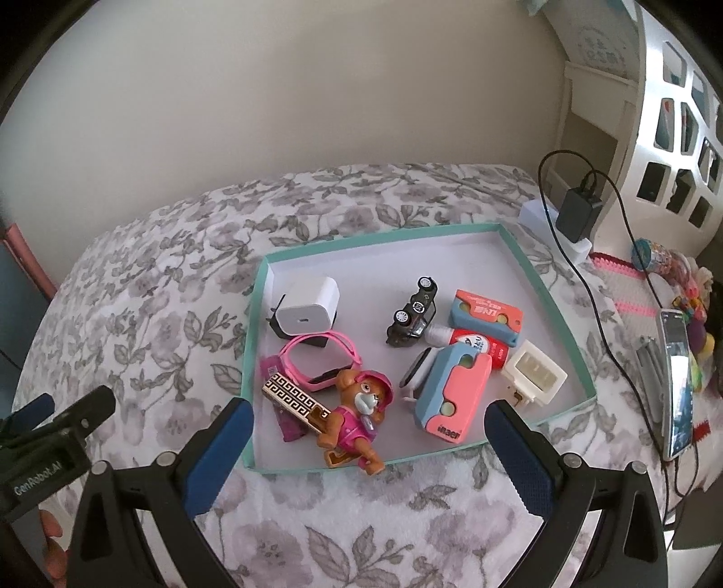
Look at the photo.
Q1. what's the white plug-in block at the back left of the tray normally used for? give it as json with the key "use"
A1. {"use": "charging devices from a wall outlet"}

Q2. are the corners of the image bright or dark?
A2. dark, at least the top ones

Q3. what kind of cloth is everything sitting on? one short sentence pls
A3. it's all on a pale cloth with a grey flower and leaf print.

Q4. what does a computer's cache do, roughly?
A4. keeps often-used data close for quick access

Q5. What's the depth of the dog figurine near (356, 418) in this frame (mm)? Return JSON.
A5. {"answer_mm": 182}

